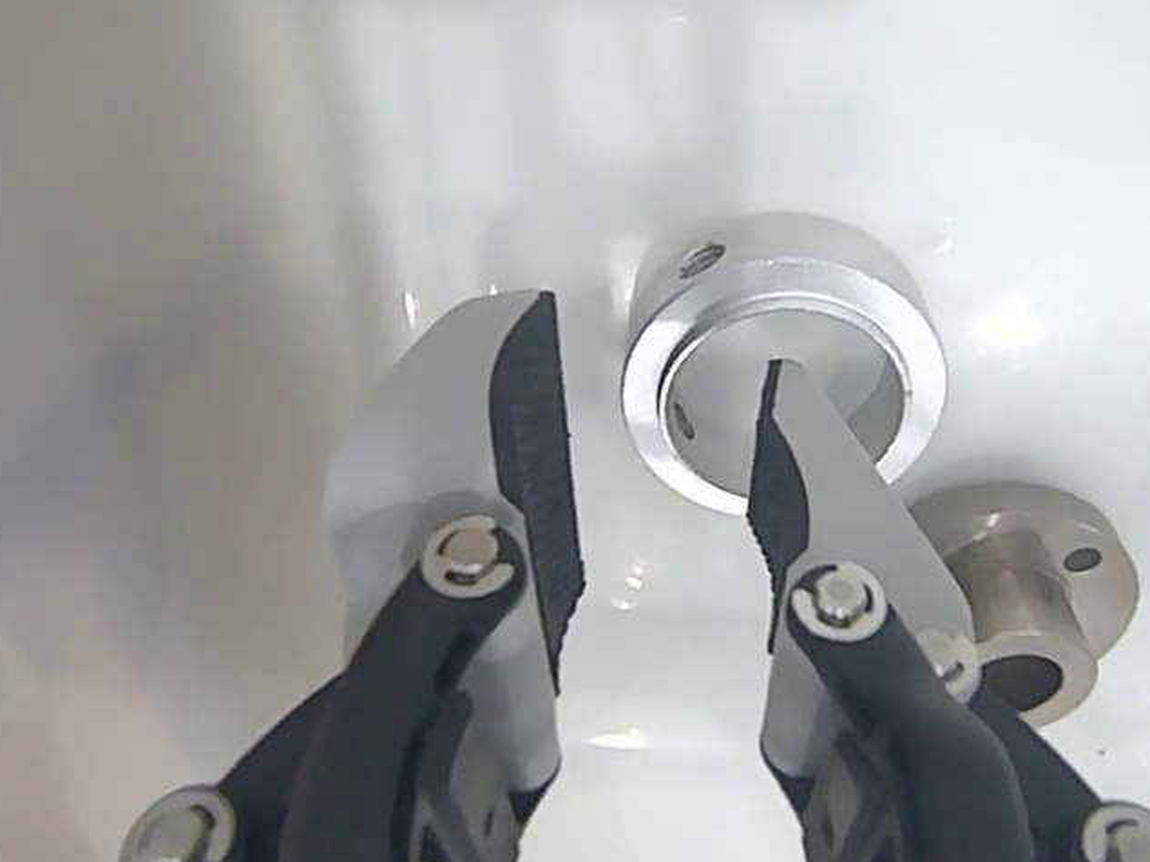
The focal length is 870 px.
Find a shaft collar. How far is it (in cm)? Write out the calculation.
Location: (792, 263)
Endpoints: (618, 397), (929, 320)
Apparent size = √((929 - 618)² + (397 - 320)²) = 320 px
Physical size ≈ 4.9 cm
Distance from the camera = focal length · physical size / apparent size = 870 · 4.9 / 320 = 13.3 cm
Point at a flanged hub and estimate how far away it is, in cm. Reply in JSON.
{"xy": [1051, 578], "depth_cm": 15.3}
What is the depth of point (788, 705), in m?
0.087
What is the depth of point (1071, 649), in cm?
15.0
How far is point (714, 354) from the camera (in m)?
0.143
